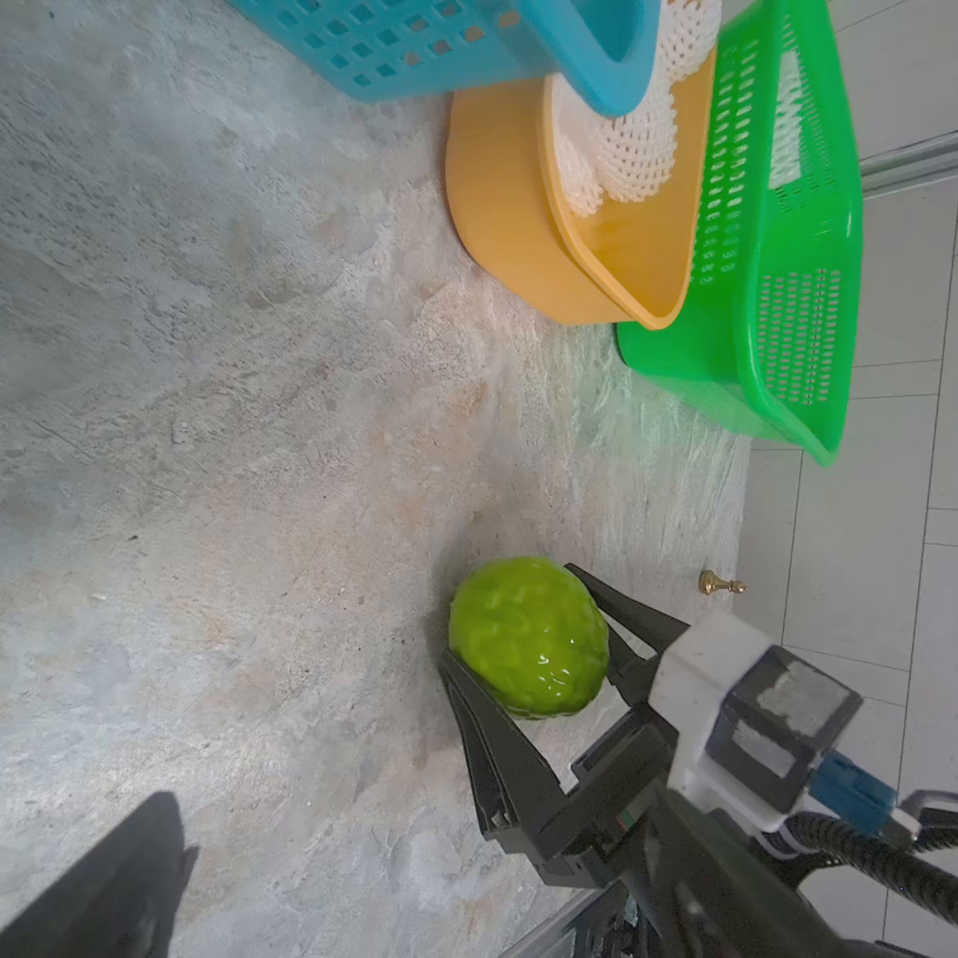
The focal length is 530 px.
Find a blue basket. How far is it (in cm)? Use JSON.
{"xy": [385, 48], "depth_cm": 17.1}
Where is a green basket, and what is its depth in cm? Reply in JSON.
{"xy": [753, 354], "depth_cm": 30.2}
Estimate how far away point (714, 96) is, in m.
0.318
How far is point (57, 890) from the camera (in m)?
0.070
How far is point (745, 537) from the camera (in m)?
0.703
